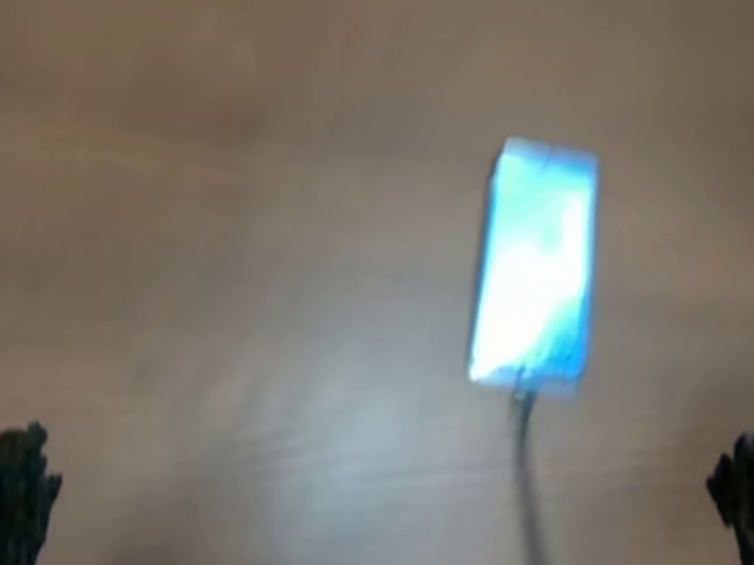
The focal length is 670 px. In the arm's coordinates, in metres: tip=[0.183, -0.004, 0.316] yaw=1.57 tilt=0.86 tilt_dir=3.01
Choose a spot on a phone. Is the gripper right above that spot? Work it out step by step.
Phone: pixel (535, 279)
Going straight down, the gripper lands at: (277, 500)
Gap right in the picture ≈ 0.169 m
Gap up in the picture ≈ 0.145 m
Picture right, in the arm's axes = (cos(yaw), sin(yaw)) = (cos(1.57), sin(1.57)) = (0.001, 1.000)
Picture up, in the arm's axes = (-sin(yaw), cos(yaw)) = (-1.000, 0.001)
Move = gap right · picture right + gap up · picture up = 0.169 · (0.001, 1.000) + 0.145 · (-1.000, 0.001) = (-0.145, 0.169) m
New position = tip + move = (0.183, -0.004) + (-0.145, 0.169) = (0.038, 0.165) m
Length of the move = √((-0.145)² + 0.169²) = 0.223 m
Lined up (within 0.02 m)? 0.223 ≥ 0.02, so no
